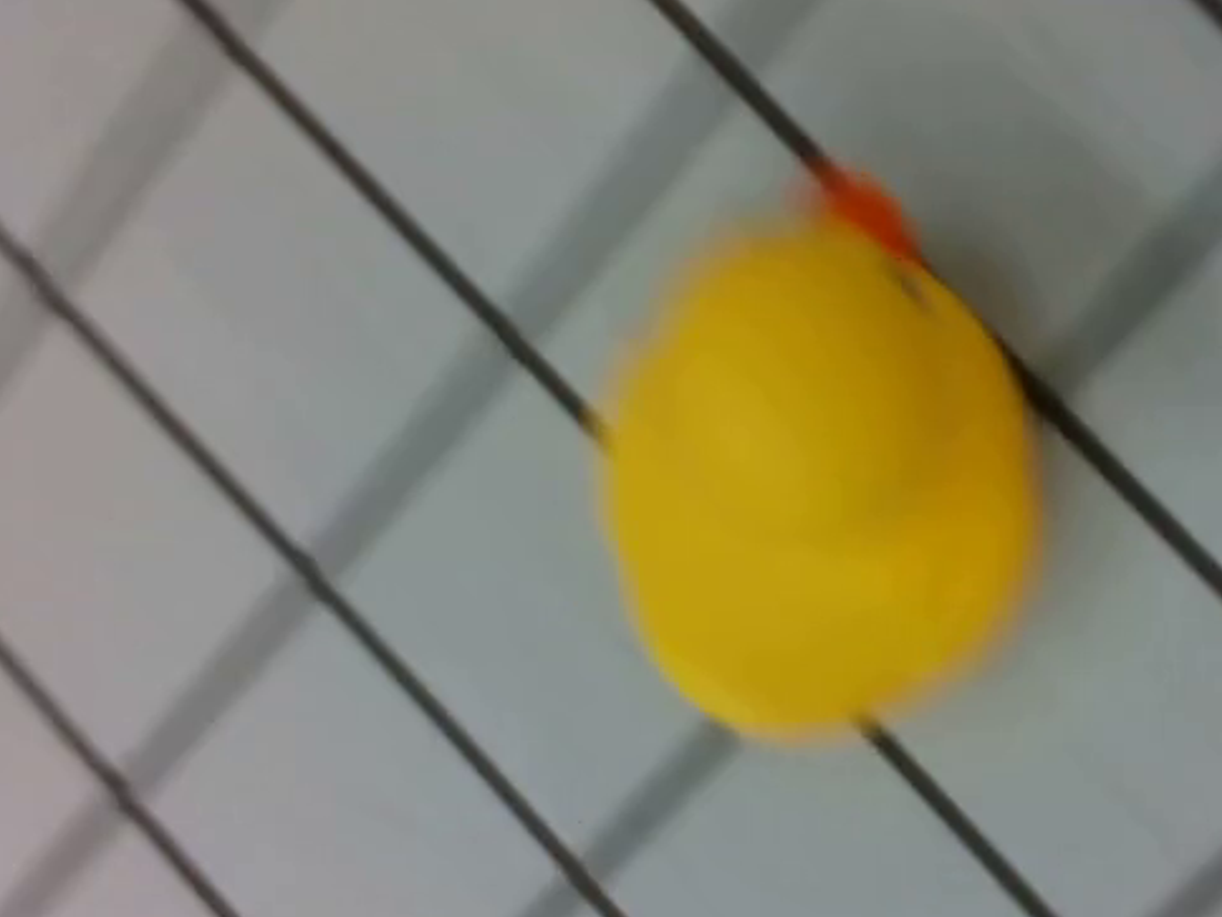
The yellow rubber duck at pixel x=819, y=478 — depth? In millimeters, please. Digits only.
140
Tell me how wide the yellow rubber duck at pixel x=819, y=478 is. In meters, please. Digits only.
0.048
